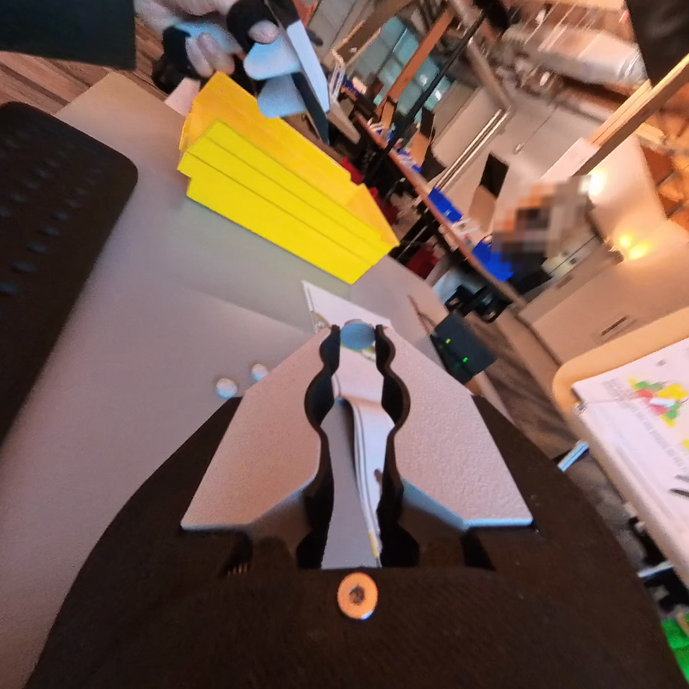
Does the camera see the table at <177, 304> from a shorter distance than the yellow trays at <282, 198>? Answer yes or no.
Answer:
yes
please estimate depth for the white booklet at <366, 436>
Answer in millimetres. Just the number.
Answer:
312
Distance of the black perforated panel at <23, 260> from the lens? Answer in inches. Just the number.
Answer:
8.5
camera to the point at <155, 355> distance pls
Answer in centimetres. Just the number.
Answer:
25.1
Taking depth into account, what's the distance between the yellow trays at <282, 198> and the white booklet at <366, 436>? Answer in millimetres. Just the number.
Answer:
312
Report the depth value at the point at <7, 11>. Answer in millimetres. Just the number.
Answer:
271
